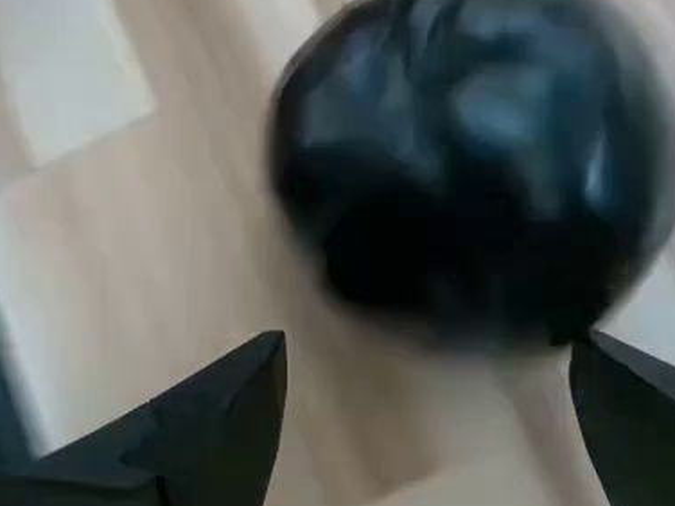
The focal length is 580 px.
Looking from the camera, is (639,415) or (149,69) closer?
(639,415)

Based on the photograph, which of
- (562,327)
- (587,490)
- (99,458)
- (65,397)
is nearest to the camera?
(99,458)

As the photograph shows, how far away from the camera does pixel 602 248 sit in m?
0.08

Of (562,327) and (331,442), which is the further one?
(331,442)

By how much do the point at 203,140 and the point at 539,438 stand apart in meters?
0.10

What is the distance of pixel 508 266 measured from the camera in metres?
0.08

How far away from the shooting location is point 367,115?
80 mm

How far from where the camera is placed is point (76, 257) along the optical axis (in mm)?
144

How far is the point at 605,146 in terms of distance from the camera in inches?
3.04

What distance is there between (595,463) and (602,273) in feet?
0.11

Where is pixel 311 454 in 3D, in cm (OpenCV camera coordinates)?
(-0.5, 4.4, 12.9)

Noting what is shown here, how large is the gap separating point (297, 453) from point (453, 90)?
88mm

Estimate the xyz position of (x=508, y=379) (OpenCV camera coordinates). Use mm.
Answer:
(37, 27, 124)

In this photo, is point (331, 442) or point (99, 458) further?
point (331, 442)

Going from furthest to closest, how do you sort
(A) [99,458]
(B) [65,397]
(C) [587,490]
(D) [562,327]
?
(B) [65,397] → (C) [587,490] → (D) [562,327] → (A) [99,458]

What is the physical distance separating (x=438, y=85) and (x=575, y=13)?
24mm

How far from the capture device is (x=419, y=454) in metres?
0.12

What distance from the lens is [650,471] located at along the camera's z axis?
0.08m

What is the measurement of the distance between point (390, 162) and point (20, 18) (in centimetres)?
12.7

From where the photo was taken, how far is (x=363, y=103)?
8.0 centimetres

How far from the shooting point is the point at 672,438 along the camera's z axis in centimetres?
7.1

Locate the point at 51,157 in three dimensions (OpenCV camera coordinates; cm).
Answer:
(-7.0, -2.4, 14.9)

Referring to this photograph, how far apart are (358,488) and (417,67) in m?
0.09
